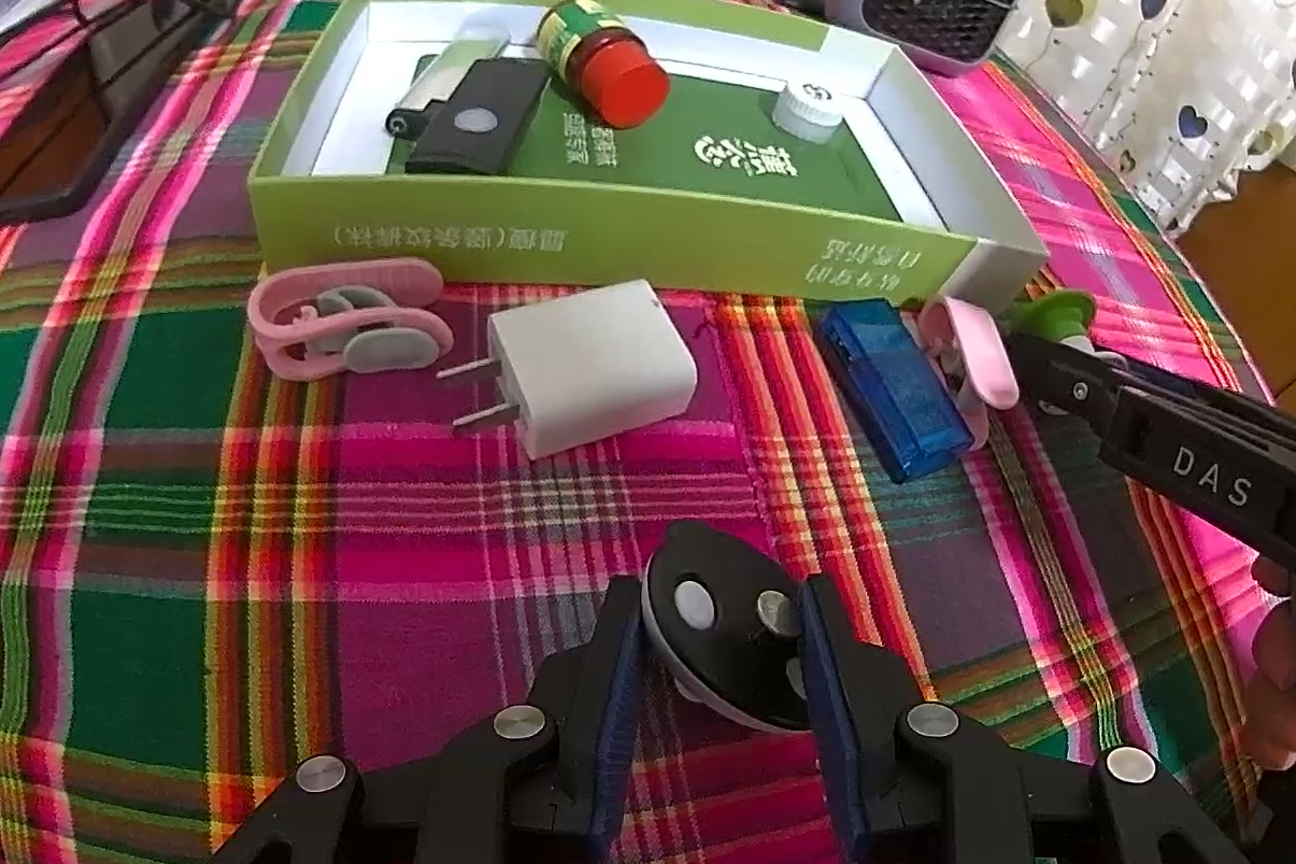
<question>If the pink clip slid into the white charger, which way would the white charger get knocked from the camera's view, right or left?</question>
<answer>right</answer>
<question>To set a sponge in the same half of the image as the pink clip, should the robot put it in the left or right half?</question>
<answer>left</answer>
